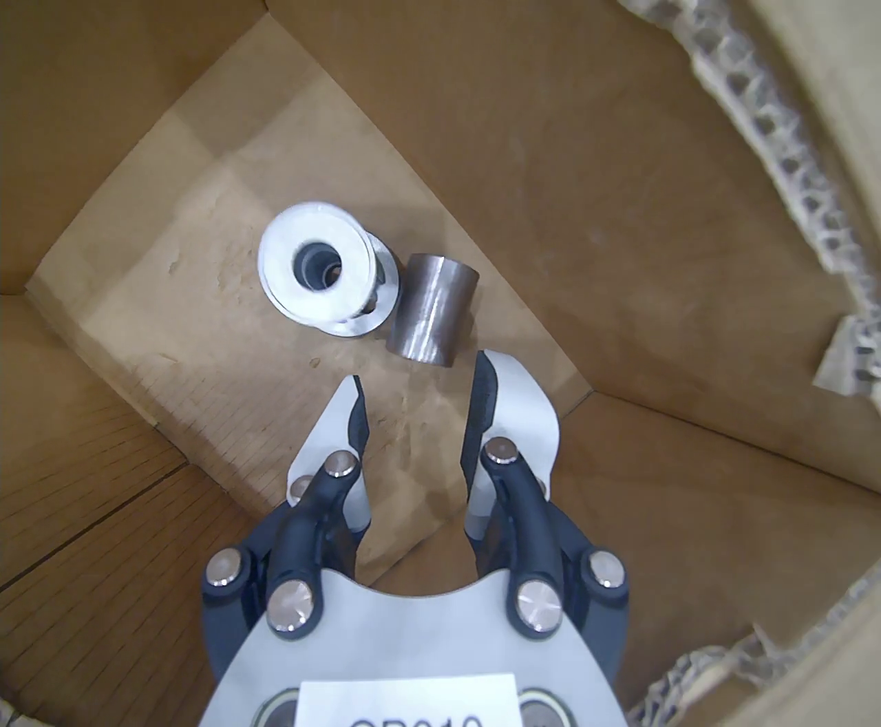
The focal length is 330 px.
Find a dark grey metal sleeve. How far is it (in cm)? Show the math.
Pixel: (431, 310)
Edge pixels: (419, 362), (446, 257)
Apparent size = sqrt((446 - 419)^2 + (362 - 257)^2) = 108 px
Real size: about 5.2 cm
Depth = focal length * real size / apparent size = 330 * 5.2 / 108 = 15.9 cm
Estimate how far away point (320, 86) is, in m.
0.180
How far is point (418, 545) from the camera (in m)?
0.217
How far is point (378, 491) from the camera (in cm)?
21.0
